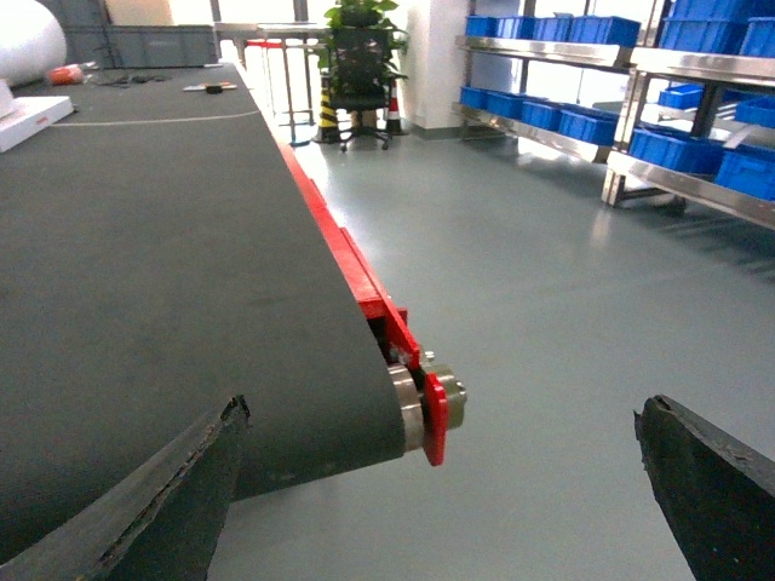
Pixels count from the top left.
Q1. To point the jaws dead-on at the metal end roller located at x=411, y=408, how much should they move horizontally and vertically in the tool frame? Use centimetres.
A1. right: 0.3 centimetres / down: 23.4 centimetres

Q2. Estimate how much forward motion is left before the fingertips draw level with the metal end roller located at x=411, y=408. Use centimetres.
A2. 25.5 centimetres

